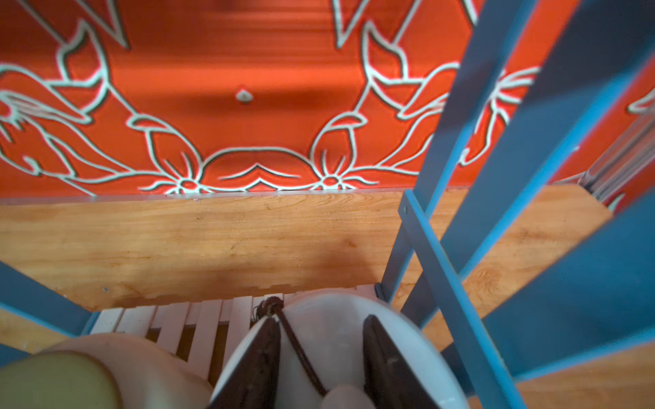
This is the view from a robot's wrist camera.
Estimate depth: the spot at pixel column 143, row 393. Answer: 11.1 centimetres
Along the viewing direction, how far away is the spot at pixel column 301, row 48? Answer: 25.8 centimetres
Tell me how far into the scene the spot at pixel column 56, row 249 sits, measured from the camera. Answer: 29.0 centimetres
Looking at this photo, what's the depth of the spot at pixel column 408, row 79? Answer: 28.3 centimetres
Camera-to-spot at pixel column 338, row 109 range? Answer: 30.6 centimetres
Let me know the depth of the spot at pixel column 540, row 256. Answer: 28.6 centimetres
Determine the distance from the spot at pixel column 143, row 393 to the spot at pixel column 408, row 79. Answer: 34.4 centimetres
